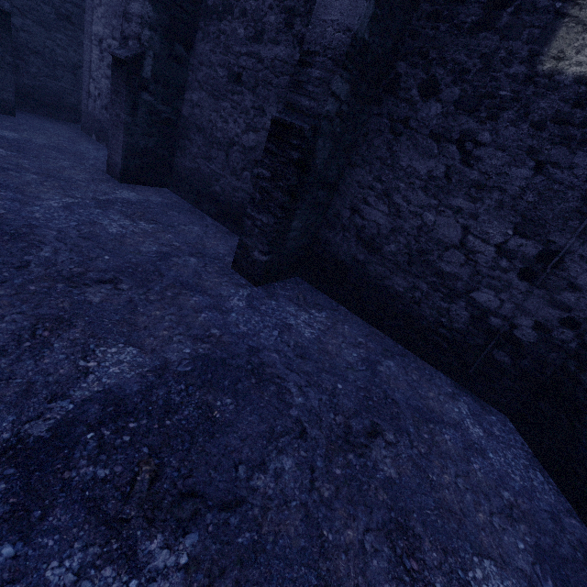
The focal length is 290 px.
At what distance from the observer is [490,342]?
395cm

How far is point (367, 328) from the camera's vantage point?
15.5 feet

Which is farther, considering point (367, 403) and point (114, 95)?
point (114, 95)

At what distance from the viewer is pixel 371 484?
2.40 m

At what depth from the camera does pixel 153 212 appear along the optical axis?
5.65 meters

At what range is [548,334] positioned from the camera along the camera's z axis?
358 cm

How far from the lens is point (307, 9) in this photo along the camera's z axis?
14.8 ft

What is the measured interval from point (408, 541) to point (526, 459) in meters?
2.24

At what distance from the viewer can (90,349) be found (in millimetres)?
2523

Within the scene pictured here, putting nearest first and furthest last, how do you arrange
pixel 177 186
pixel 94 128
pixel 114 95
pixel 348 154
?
pixel 348 154
pixel 114 95
pixel 177 186
pixel 94 128

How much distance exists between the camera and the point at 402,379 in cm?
386

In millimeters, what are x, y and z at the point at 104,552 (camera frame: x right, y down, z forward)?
(-979, 1340, 1518)

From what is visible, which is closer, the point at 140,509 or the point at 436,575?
the point at 140,509

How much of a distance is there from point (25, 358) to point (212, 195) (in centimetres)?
494

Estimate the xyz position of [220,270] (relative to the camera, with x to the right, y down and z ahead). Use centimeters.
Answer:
(-115, -37, 462)

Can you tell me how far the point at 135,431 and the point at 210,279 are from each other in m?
2.49

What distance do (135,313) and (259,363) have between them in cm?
142

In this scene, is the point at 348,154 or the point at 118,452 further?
the point at 348,154

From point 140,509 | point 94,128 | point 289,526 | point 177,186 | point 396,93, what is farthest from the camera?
point 94,128

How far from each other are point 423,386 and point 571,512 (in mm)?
1719

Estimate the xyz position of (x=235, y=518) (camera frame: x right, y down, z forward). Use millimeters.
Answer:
(-368, 1422, 1854)

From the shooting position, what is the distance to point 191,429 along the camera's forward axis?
224 cm

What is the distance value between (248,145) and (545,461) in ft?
21.2
